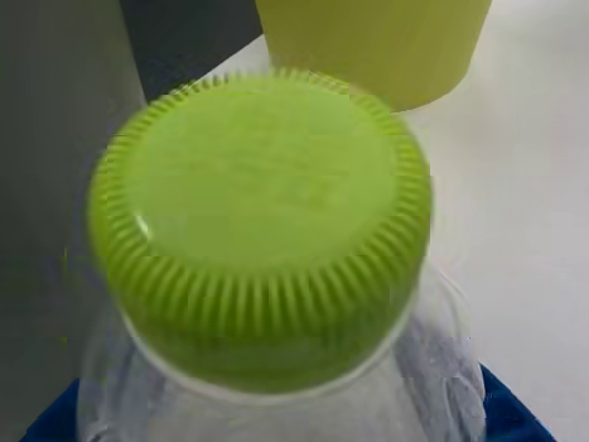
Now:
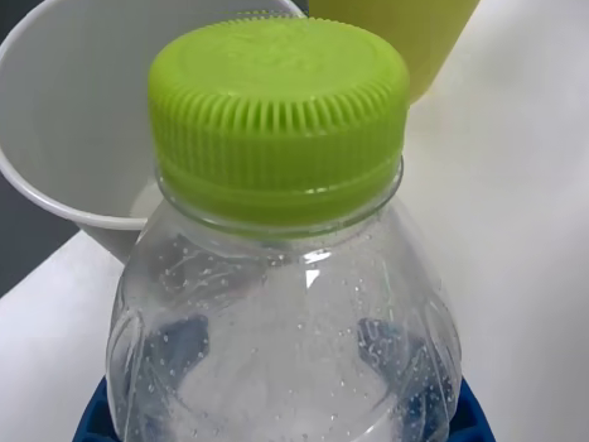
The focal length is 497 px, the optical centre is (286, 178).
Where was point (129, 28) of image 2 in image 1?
out of view
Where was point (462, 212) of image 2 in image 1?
[553, 280]
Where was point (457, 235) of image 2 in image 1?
[551, 327]
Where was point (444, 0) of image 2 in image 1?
out of view
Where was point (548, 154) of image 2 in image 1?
out of view
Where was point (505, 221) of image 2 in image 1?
out of view
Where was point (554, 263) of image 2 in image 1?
out of view
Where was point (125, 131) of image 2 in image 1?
out of view
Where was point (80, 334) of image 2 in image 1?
out of view
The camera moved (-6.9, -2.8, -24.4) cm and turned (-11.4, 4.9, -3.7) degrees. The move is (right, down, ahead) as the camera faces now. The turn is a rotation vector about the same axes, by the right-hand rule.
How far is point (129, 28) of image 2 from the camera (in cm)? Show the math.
Same point in image 1: out of view, so can't triangulate
Depth by eye ≈ 38.0 cm
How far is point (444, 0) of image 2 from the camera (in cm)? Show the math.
Same point in image 1: out of view, so can't triangulate
Depth by eye ≈ 43.4 cm
